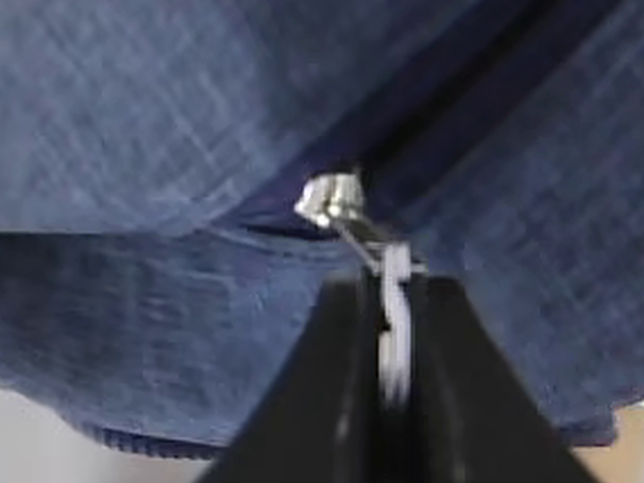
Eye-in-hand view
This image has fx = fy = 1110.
[request] The spot at pixel (352, 125) is how far from the camera? No need to be exact.
[reply] about 164 millimeters
[request] Please determine how far apart the spot at pixel (447, 241) and the spot at pixel (352, 48) are. No need to be exact.
[reply] about 33 millimeters
[request] From the camera, how far is the spot at pixel (373, 384)? No need to be exact.
[reply] about 100 millimeters
[request] Checking: how far is the spot at pixel (373, 384) from the spot at pixel (223, 119)? No need to be exact.
[reply] about 74 millimeters
[request] Any idea how far the spot at pixel (139, 132) is from the spot at pixel (352, 125)? No need to be exact.
[reply] about 34 millimeters
[request] What's the z-distance of the spot at pixel (223, 119) from the camera? No need to be exact.
[reply] about 165 millimeters
[request] distance from camera to the spot at pixel (352, 48)? No need to be exact.
[reply] about 161 millimeters
